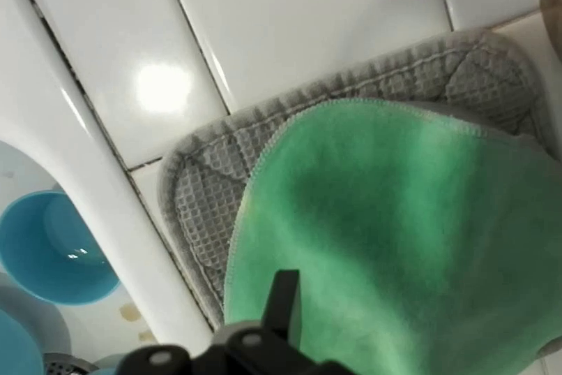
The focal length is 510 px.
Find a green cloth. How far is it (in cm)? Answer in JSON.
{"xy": [348, 250], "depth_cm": 21.0}
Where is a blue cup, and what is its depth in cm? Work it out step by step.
Location: (59, 250)
Opposite edges: (7, 207), (77, 304)
Size in pixels = √((77 - 7)² + (304 - 207)²) = 120 px
Real size ≈ 8.9 cm
Distance = focal length · real size / size in pixels = 510 · 8.9 / 120 = 37.8 cm
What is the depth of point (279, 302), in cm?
13.3
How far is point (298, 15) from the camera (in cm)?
22.6
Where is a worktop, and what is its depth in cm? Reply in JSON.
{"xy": [313, 25], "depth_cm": 22.8}
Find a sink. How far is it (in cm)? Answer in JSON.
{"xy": [83, 173], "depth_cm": 24.0}
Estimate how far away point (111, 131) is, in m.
0.24
